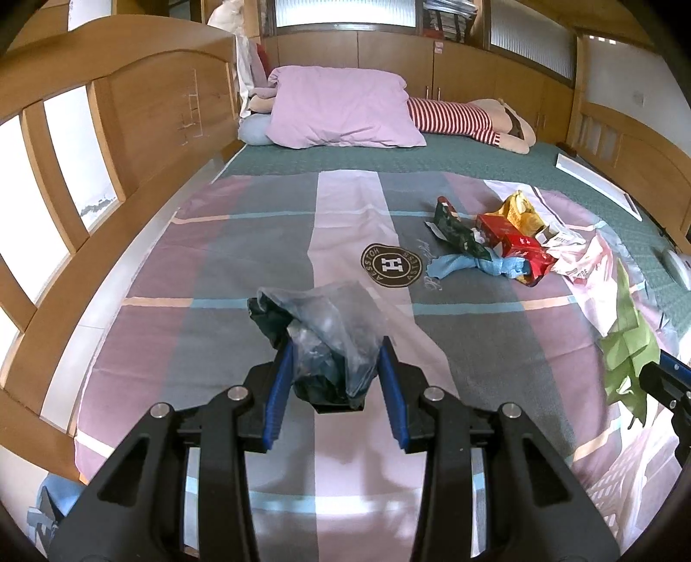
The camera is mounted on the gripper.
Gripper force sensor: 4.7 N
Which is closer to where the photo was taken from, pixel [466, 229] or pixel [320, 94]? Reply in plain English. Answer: Pretty sure it's pixel [466, 229].
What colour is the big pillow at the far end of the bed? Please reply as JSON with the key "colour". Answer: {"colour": "pink"}
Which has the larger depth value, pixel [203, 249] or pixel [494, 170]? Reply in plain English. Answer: That's pixel [494, 170].
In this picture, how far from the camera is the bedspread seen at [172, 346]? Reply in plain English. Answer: The depth is 24.6 cm.
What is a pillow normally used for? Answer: It is used to support the head while sleeping or resting.
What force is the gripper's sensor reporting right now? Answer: The gripper's force sensor reads 4.7 N.
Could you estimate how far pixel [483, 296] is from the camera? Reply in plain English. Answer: Looks like 28.9 cm.
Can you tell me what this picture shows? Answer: A black two-fingered gripper with blue pads holds crumpled plastic over a bed with a striped cover, where more crumpled wrappers lie in a pile and pillows rest at the far end.
